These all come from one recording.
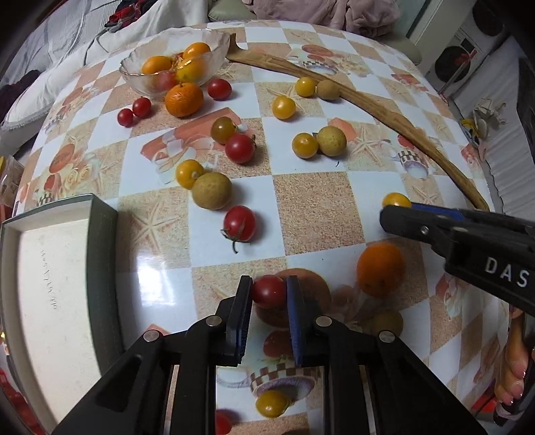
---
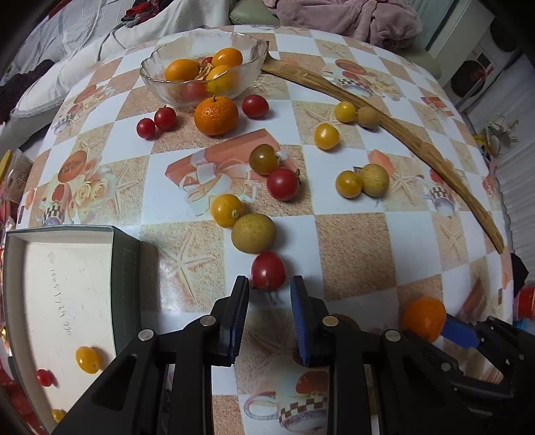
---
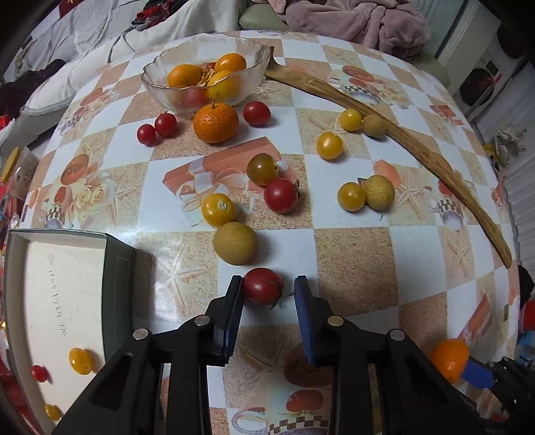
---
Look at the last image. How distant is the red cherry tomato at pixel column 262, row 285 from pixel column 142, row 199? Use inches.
4.5 inches
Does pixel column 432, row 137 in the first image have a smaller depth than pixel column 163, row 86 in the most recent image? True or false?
false
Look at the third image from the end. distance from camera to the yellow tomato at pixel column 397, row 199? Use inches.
4.9 inches
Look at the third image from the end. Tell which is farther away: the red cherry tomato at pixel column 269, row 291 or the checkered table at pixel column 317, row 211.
the checkered table
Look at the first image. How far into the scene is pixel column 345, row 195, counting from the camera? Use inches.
6.3 inches
